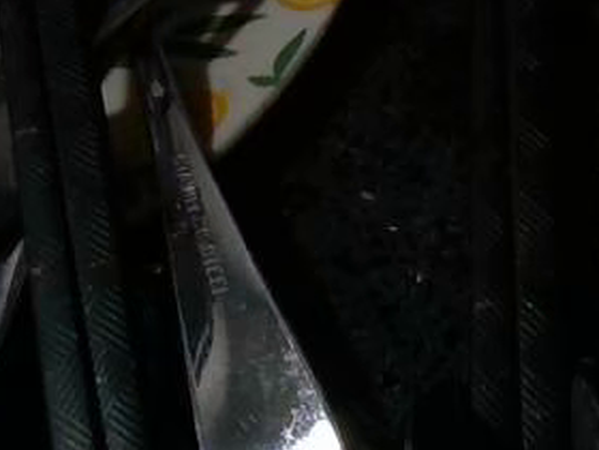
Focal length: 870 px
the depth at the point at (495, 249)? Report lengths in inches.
approx. 4.7in
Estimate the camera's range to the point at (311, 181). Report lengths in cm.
approx. 14.5cm
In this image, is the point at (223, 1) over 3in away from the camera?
yes
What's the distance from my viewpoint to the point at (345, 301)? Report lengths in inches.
approx. 5.3in
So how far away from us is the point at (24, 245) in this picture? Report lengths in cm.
approx. 12.3cm
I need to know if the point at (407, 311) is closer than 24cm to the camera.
yes
